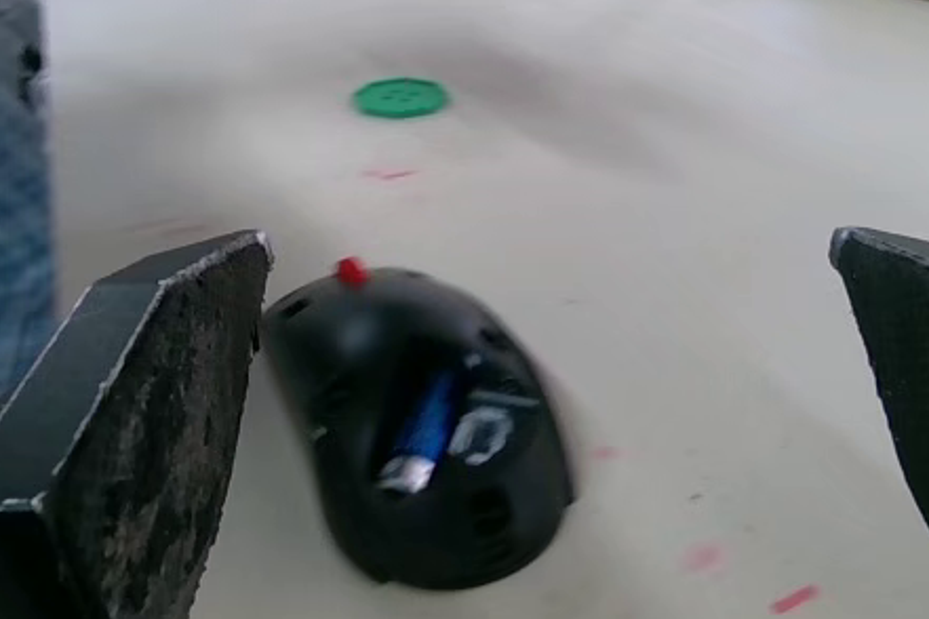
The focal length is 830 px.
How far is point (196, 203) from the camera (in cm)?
33.9
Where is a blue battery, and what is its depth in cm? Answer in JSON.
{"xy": [426, 432], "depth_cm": 19.1}
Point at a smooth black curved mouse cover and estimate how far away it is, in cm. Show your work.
Pixel: (352, 346)
Edge pixels: (313, 464), (539, 383)
Size in the image = √((539 − 313)² + (464 − 383)²) = 240 px
True size ≈ 5.8 cm
Depth = focal length × true size / size in the image = 830 × 5.8 / 240 = 20.1 cm
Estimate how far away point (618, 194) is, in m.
0.347
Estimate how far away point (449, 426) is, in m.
0.193
